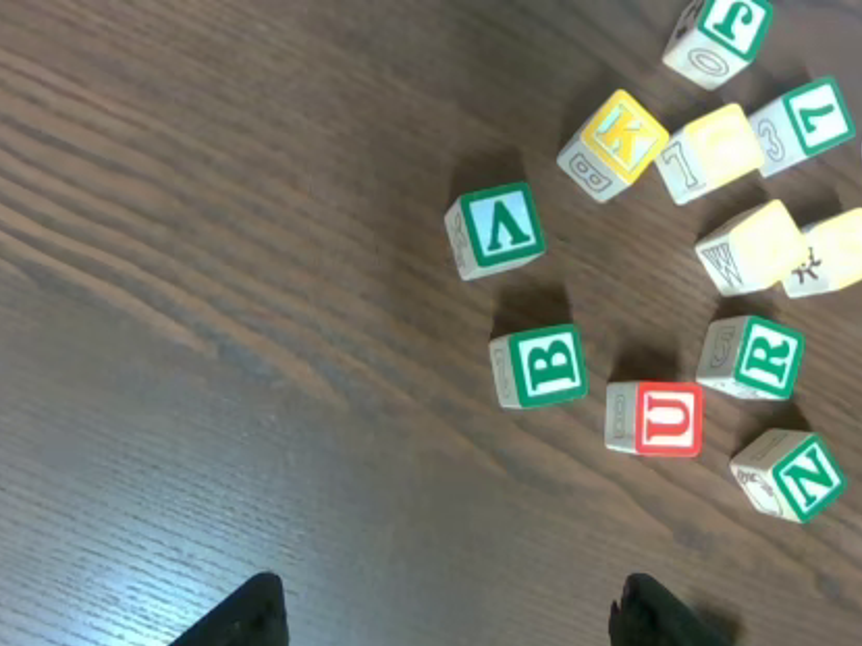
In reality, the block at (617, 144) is 4cm wide.
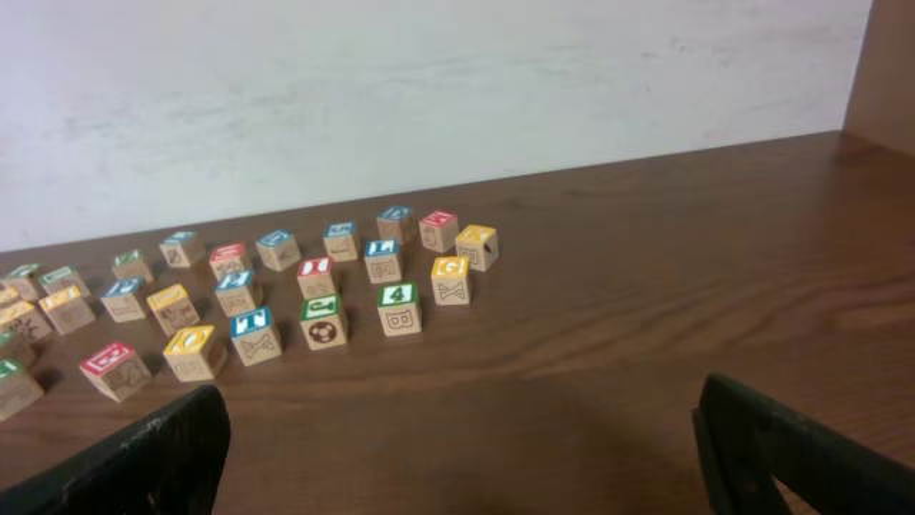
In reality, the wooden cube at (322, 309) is 3cm wide.
